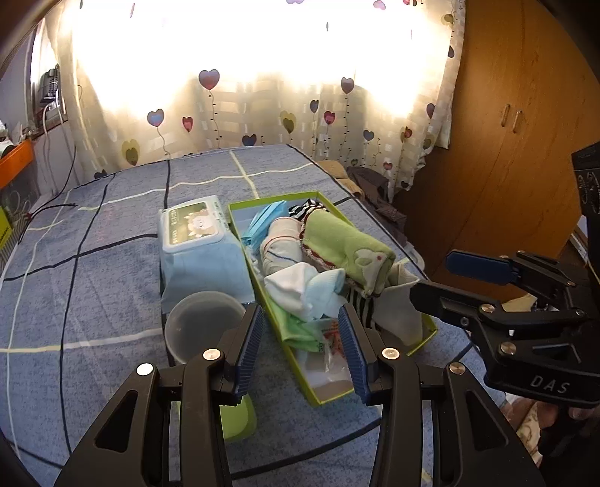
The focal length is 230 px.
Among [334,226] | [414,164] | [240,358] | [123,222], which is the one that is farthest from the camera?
[414,164]

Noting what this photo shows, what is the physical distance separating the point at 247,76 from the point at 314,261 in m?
0.562

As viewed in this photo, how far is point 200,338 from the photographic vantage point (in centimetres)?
15.4

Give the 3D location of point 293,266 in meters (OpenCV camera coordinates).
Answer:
(-0.006, 0.022, 0.222)

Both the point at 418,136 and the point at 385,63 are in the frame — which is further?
the point at 418,136

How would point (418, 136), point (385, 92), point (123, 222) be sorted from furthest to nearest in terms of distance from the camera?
1. point (418, 136)
2. point (385, 92)
3. point (123, 222)

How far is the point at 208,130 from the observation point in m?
0.591

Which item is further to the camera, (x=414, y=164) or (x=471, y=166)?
(x=414, y=164)

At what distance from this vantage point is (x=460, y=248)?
32.66 inches

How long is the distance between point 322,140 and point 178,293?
73.2 centimetres

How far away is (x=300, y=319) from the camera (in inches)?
7.75

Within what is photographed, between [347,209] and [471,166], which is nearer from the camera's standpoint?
[347,209]

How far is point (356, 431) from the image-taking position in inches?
5.89

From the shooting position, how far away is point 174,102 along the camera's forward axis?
0.459m

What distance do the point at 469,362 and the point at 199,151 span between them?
75.8 centimetres

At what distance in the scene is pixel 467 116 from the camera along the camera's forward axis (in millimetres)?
636

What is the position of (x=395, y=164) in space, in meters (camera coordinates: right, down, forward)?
(0.408, -0.338, 0.886)

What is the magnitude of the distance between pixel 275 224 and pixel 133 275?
0.662 ft

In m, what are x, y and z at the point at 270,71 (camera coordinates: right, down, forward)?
(-0.082, -0.495, 0.524)

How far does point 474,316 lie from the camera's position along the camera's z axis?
0.261 feet

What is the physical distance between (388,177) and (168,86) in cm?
89.8

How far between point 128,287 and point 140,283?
18 millimetres

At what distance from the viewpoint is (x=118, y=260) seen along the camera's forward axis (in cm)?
25.3
